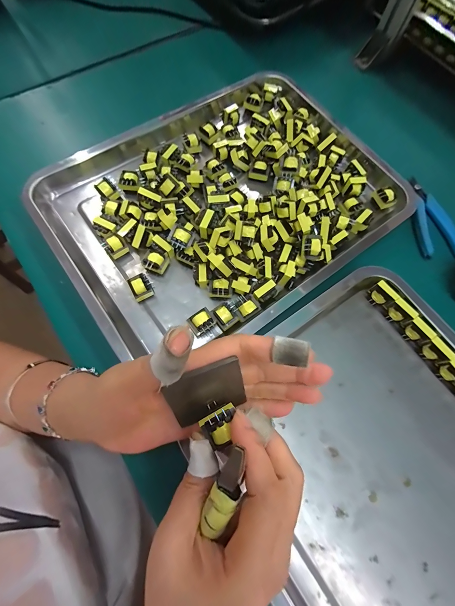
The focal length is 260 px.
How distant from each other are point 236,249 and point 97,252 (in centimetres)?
15.4

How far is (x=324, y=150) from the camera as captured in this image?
0.333 meters

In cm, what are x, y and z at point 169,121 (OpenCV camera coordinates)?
(-7.7, -24.2, 34.0)

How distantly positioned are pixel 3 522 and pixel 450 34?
2.493 feet

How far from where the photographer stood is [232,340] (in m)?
0.156

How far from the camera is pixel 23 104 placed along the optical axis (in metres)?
0.371

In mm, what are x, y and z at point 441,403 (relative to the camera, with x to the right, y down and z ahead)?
(214, 101, 255)

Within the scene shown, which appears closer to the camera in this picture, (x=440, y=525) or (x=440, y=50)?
(x=440, y=525)

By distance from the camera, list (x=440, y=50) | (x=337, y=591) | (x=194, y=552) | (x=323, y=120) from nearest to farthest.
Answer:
(x=194, y=552), (x=337, y=591), (x=323, y=120), (x=440, y=50)

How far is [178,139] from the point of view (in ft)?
1.152

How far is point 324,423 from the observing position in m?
0.242

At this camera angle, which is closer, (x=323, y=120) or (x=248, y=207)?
(x=248, y=207)

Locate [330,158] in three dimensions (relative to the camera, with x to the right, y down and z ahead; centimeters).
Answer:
(13.2, -18.5, 32.6)

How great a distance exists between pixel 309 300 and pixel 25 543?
289 mm

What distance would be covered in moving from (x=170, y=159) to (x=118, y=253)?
0.453 ft

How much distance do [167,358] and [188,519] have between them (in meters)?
0.096

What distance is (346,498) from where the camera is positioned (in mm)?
221

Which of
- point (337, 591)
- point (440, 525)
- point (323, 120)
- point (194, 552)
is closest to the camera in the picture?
point (194, 552)

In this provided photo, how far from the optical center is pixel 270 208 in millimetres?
295

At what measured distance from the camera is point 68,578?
0.181 metres

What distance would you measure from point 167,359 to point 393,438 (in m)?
0.242

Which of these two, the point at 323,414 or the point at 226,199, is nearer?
the point at 323,414

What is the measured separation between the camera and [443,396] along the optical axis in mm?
259
